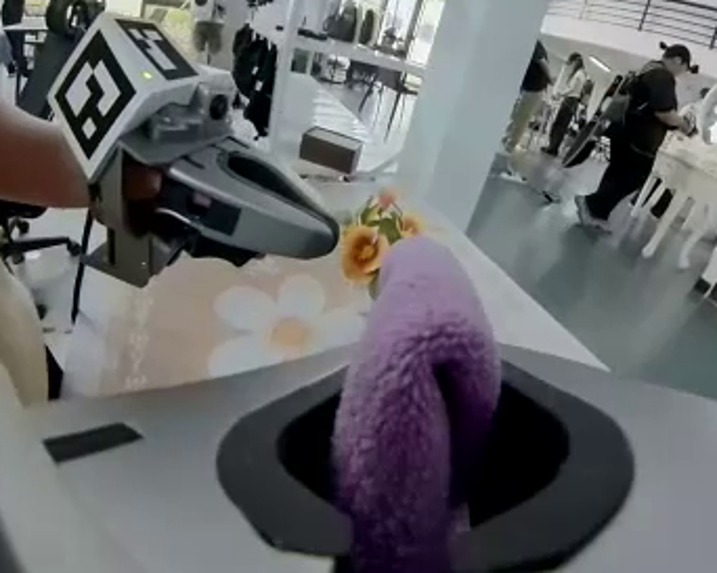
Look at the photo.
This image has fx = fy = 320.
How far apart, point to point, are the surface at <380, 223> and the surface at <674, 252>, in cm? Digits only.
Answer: 291.7
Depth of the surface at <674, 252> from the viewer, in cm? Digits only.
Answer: 182.1
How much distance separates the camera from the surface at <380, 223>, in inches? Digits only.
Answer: 12.6
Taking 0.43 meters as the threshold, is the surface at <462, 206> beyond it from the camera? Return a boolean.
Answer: true
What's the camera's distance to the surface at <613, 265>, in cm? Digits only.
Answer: 161.9
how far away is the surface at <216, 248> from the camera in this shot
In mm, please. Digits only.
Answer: 245
